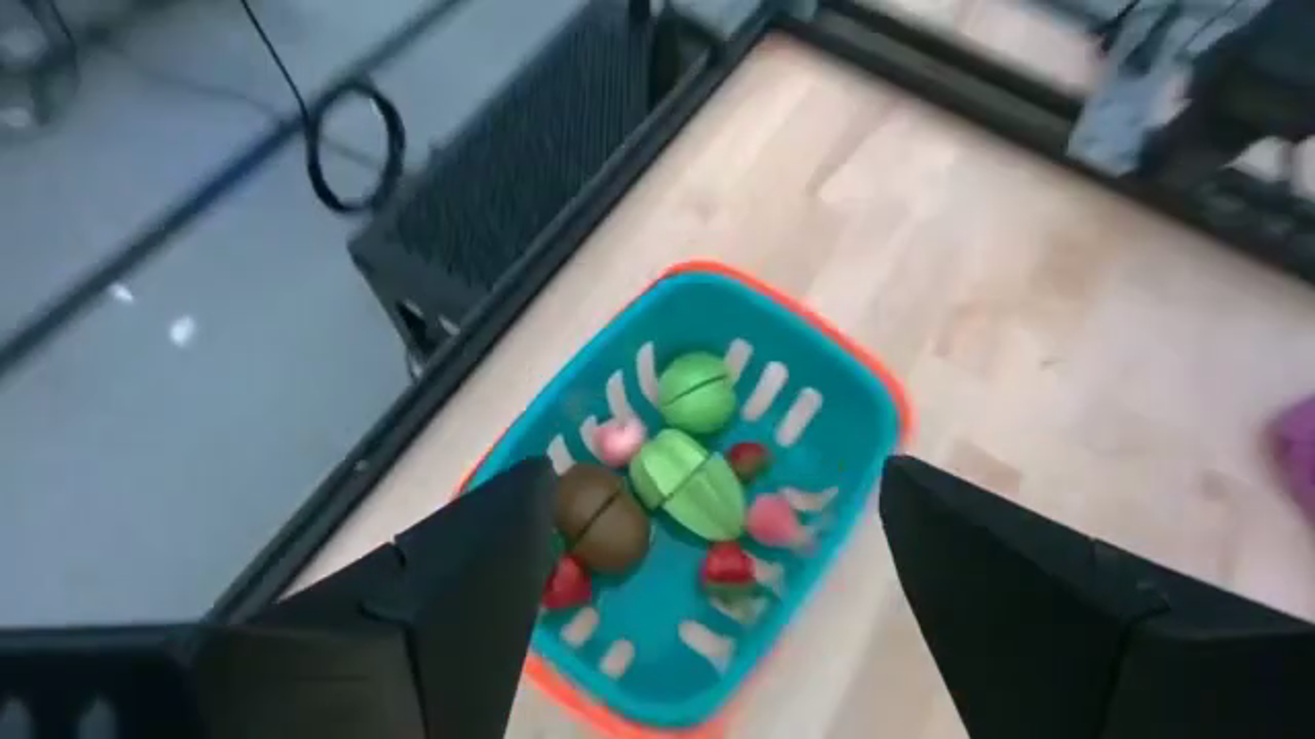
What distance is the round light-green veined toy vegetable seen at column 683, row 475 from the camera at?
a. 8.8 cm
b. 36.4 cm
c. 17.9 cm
b
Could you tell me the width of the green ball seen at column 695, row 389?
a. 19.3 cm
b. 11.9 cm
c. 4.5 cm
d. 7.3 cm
c
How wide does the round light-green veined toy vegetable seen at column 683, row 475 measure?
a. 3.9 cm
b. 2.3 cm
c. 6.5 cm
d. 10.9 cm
a
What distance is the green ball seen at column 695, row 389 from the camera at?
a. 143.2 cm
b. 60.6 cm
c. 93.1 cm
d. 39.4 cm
d
